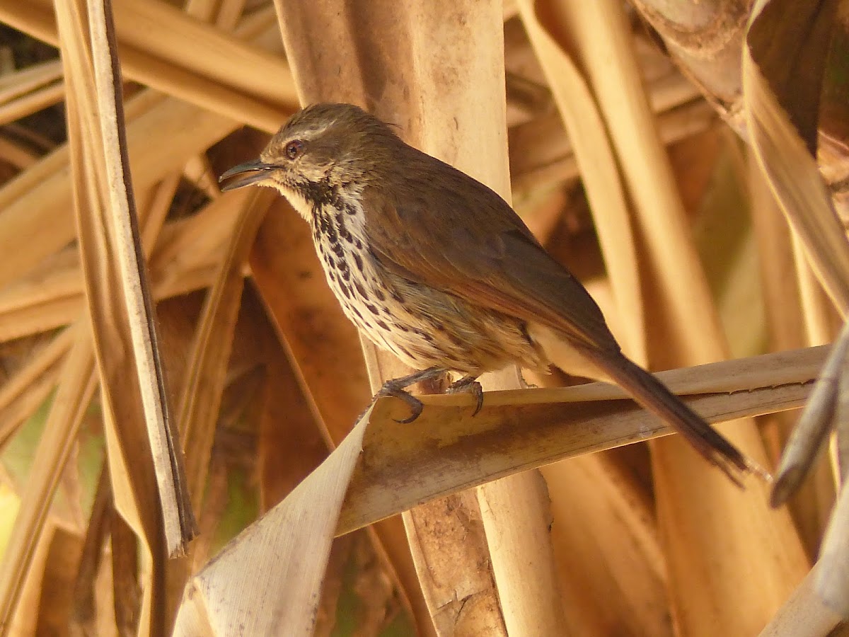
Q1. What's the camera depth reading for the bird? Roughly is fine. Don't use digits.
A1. thirty-five centimetres

